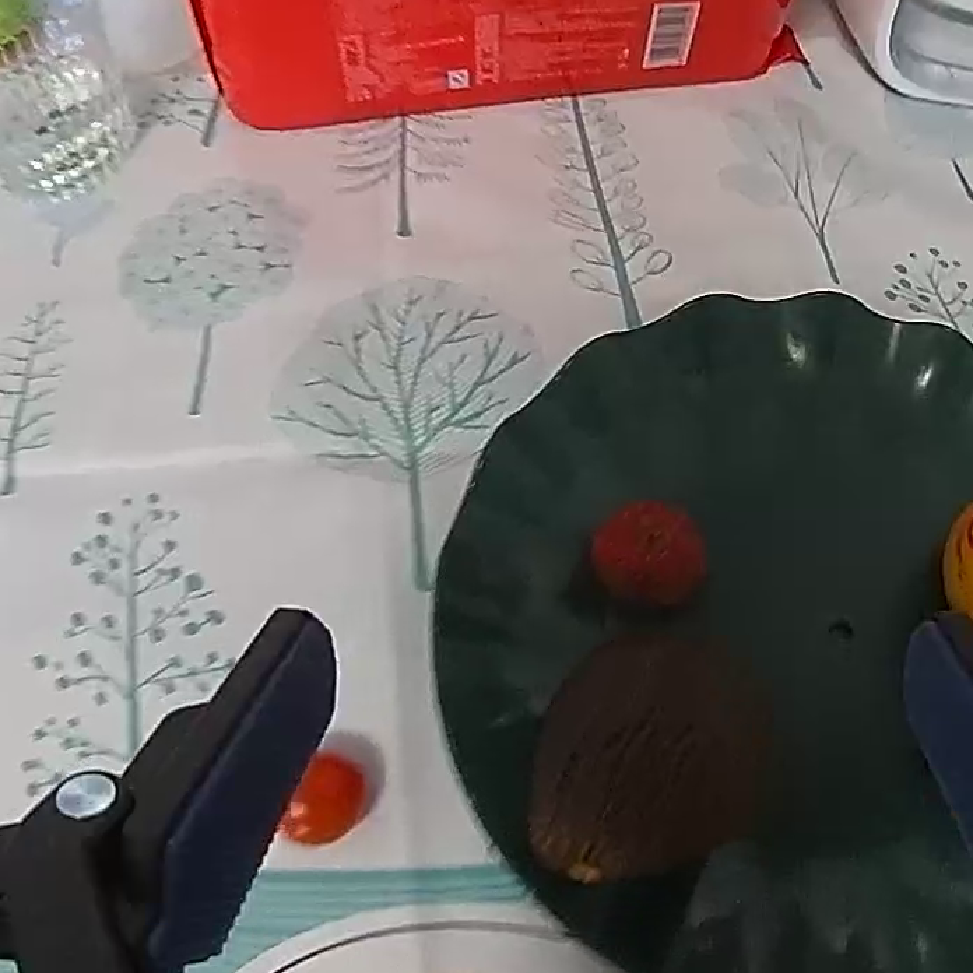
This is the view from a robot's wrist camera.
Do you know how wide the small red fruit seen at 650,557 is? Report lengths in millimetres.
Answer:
approx. 35 millimetres
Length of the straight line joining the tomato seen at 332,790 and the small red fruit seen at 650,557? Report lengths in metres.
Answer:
approx. 0.113 metres
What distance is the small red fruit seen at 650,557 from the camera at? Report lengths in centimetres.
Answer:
approx. 24.5 centimetres
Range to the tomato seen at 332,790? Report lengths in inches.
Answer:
approx. 8.2 inches
